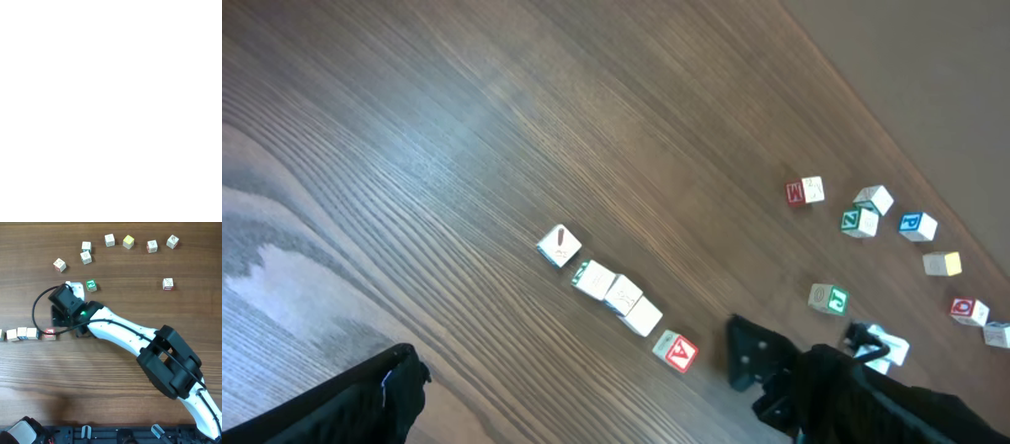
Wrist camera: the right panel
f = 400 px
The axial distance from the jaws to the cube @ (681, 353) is 24.0 cm.
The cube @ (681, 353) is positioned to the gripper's right.
